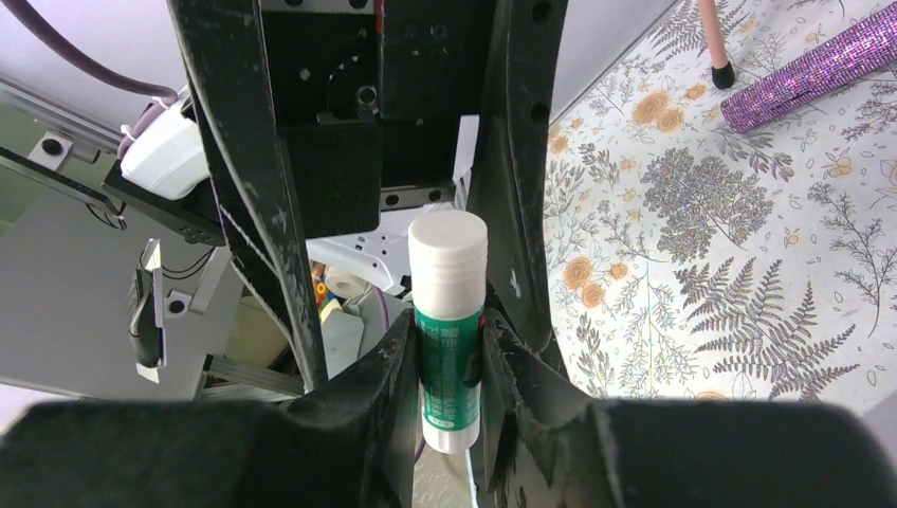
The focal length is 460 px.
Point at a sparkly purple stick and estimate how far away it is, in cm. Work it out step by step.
Pixel: (809, 72)
Edges: (806, 52), (828, 92)
Apparent size = sqrt((828 - 806)^2 + (92 - 52)^2) = 46 px
Actual size ≈ 3.8 cm
Depth = focal length * actual size / apparent size = 460 * 3.8 / 46 = 38.0 cm
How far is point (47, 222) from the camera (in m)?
2.097
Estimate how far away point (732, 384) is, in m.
0.364
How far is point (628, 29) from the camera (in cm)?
66.2
